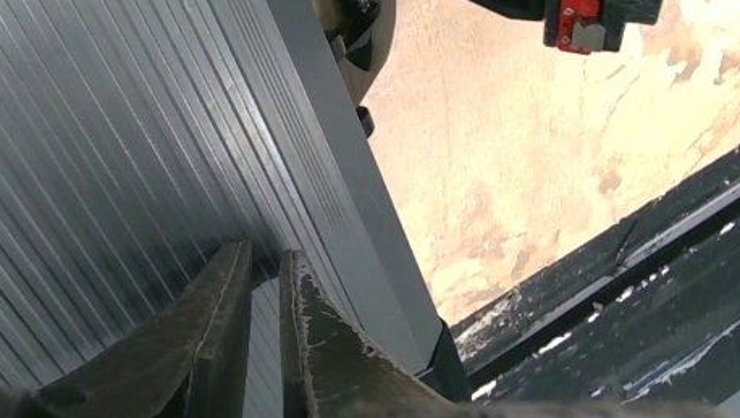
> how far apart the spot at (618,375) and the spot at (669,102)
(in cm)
14.7 centimeters
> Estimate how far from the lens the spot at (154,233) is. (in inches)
5.4 inches
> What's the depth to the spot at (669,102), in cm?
33.7 centimeters
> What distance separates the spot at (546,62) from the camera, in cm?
29.5 centimeters
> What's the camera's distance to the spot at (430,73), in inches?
10.7 inches
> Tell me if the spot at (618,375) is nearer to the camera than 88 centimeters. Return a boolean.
true
